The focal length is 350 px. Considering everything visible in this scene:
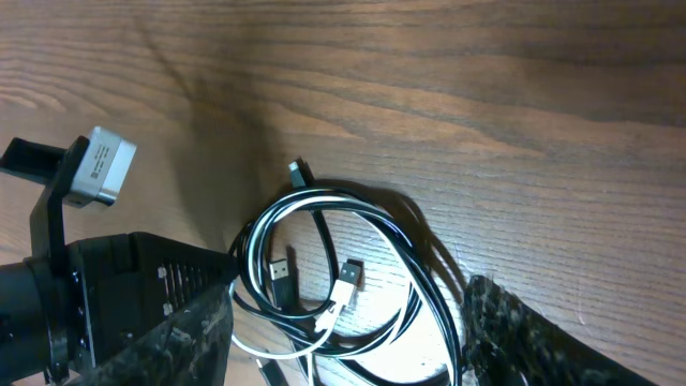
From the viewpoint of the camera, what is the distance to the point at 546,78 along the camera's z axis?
0.176m

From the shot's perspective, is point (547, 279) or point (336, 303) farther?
point (336, 303)

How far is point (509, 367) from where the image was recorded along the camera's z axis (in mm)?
68

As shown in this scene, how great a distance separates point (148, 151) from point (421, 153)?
0.249 meters

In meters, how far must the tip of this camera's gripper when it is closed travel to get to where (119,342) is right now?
0.128

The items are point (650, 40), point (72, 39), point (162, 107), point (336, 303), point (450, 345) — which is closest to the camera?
point (650, 40)

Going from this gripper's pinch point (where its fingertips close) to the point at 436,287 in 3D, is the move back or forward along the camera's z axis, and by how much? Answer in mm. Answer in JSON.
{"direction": "forward", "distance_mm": 107}

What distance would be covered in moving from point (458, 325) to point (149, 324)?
170 mm

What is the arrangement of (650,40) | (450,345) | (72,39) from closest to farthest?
(650,40)
(450,345)
(72,39)

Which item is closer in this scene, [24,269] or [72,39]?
[24,269]

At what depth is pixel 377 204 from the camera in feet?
0.720

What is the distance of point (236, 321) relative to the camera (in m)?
0.282

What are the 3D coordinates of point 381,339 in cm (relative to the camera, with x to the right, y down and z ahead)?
(2.6, 9.4, 22.1)

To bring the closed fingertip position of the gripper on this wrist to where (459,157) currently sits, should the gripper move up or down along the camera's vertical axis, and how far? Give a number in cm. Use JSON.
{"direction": "up", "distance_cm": 5.4}

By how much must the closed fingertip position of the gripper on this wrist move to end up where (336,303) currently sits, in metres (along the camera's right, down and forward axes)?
(-0.002, 0.039, 0.133)

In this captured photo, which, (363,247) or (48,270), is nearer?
(48,270)

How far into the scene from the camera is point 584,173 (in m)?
0.172

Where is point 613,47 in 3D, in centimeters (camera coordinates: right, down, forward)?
(13.0, -6.8, 16.3)

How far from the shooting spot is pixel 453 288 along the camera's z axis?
0.204m

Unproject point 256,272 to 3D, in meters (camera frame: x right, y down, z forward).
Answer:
(-0.060, 0.059, 0.250)

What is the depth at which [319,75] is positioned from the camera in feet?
0.765

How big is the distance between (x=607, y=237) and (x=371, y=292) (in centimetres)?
13.2

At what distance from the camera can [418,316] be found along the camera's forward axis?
0.214 meters

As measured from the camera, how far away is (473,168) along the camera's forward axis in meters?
0.194

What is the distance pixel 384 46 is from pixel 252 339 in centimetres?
23.6

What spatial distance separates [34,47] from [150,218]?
263mm

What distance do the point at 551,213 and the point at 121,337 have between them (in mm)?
221
